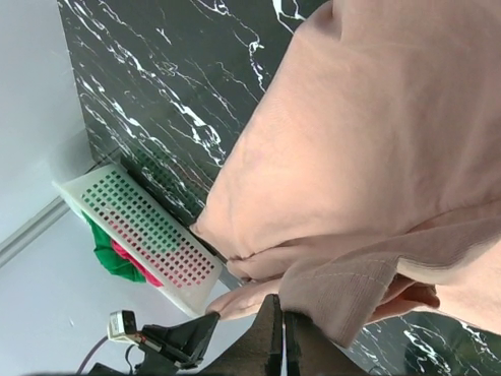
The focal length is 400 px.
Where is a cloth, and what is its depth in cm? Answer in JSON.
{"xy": [419, 162], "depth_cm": 23.1}
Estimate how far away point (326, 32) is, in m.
0.193
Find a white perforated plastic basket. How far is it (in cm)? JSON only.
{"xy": [105, 194], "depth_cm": 67.4}
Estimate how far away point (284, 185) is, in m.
0.353
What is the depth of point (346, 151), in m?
0.266
